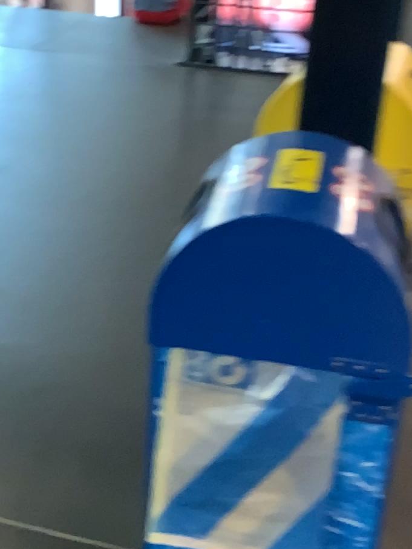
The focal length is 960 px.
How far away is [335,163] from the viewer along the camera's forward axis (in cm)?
151

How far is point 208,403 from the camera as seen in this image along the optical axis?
56.6 inches

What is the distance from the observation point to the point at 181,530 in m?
1.56

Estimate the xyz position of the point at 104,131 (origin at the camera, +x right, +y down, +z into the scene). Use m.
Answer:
(-0.52, -0.73, 4.82)

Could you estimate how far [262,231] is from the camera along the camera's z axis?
1.32m

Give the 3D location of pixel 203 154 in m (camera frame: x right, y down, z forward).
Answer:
(-0.01, -0.55, 4.41)

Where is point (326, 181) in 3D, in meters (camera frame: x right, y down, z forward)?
(0.18, -0.14, 1.43)

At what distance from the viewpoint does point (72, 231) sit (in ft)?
12.3

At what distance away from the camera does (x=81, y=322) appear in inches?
124

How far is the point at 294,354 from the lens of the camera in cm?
138

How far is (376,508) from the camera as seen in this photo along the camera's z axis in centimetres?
149

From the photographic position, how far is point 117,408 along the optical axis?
2.76m
